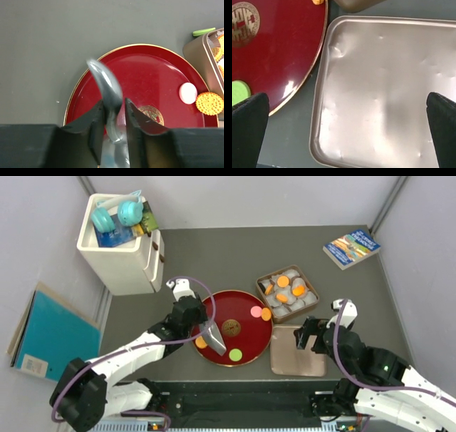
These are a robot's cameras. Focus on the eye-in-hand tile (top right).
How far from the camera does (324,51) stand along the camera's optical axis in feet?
1.126

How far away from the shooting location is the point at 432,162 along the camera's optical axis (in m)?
0.292

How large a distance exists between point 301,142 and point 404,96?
0.143 metres

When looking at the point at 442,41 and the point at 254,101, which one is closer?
the point at 254,101

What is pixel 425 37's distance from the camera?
30.4 centimetres

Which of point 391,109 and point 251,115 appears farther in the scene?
point 391,109

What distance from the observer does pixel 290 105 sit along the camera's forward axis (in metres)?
0.358

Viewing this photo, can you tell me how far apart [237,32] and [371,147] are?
25.4 centimetres

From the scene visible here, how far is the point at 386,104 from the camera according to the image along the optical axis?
31.4 centimetres

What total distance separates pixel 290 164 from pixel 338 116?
9.0cm

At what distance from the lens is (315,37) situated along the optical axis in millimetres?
345

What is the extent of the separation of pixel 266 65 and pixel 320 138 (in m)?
0.125

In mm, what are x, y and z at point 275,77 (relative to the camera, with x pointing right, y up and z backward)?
(-91, 10, -362)

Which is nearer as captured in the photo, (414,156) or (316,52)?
(414,156)

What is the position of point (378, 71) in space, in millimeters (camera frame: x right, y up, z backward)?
(41, 16, -320)

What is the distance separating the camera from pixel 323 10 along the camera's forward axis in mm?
342

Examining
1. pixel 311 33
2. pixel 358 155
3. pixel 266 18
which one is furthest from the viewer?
pixel 266 18

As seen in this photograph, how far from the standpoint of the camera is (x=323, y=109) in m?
0.341

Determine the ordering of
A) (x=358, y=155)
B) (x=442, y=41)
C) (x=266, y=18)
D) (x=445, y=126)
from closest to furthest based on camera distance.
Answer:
1. (x=445, y=126)
2. (x=442, y=41)
3. (x=358, y=155)
4. (x=266, y=18)

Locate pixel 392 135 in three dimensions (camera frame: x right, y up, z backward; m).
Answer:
(0.056, -0.058, -0.309)

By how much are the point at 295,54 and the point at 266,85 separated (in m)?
0.058

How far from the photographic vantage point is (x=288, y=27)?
36.4 cm

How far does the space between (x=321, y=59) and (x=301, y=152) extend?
121 mm
